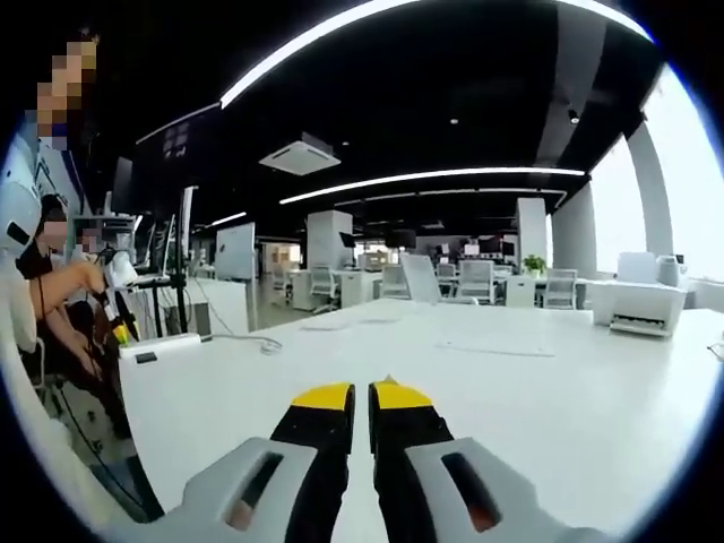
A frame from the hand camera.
- From this vantage point, how far off is the spot at (519, 318) in feet? Format: JSON
- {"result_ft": 2.4}
- With the spot at (454, 347) as zero, what's the depth of the spot at (252, 255) in feet? Format: JSON
- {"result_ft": 5.7}
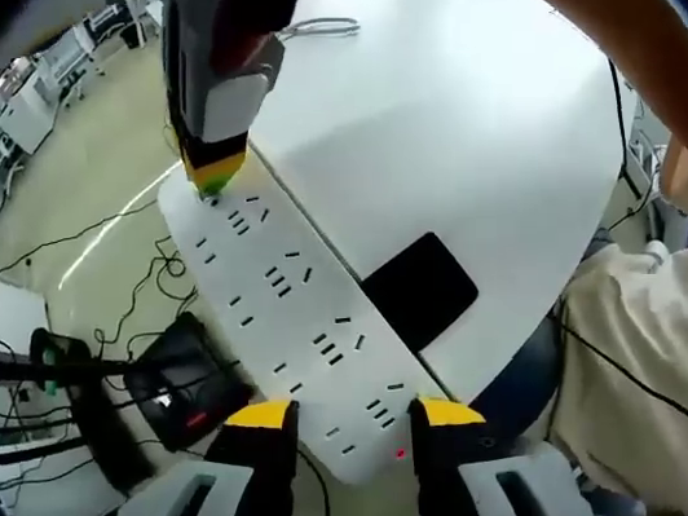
- From this vantage point, how far off is the spot at (470, 395) in feet? Format: JSON
- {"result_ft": 0.4}
- With the spot at (351, 484) as zero, what's the depth of the spot at (115, 247) in feet? Format: JSON
- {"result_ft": 2.7}
